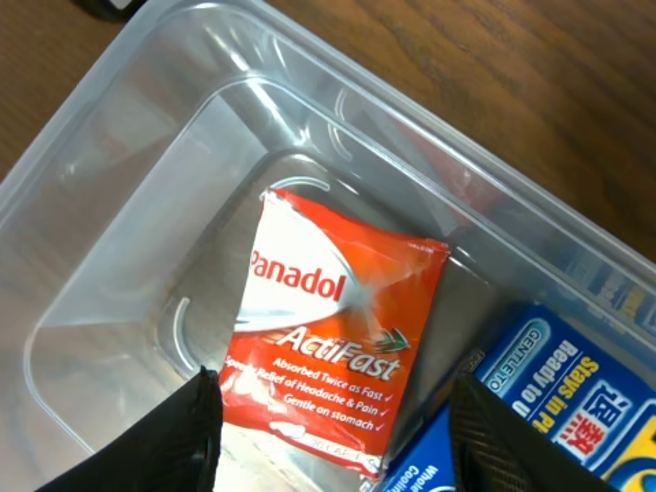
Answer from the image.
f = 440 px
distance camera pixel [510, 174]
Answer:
96 millimetres
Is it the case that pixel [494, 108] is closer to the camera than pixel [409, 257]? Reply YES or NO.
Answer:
NO
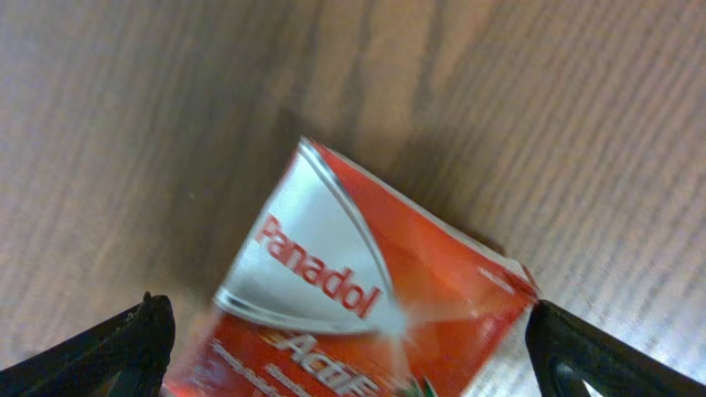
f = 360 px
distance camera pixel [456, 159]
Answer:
119 millimetres
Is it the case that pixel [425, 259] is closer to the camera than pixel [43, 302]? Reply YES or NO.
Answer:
YES
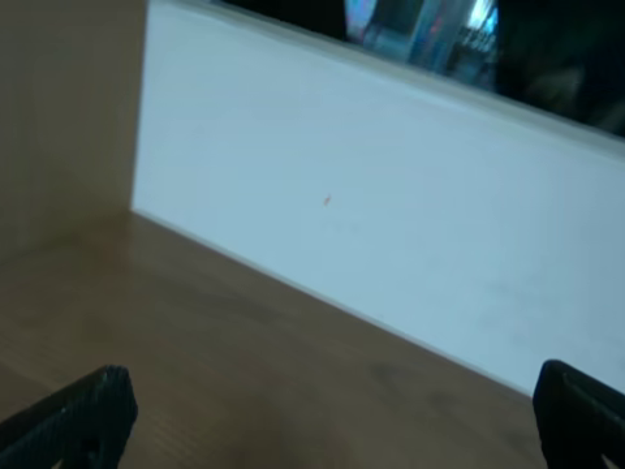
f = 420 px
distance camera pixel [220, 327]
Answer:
584 millimetres
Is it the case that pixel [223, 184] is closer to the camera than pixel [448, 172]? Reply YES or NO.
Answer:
NO
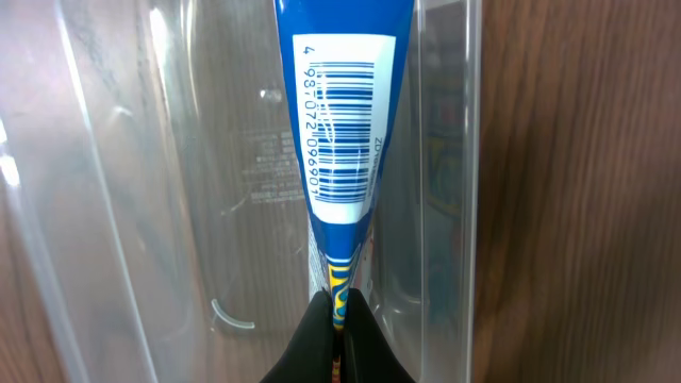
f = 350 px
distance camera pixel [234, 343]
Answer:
223 millimetres
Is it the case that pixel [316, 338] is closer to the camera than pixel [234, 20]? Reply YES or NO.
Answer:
YES
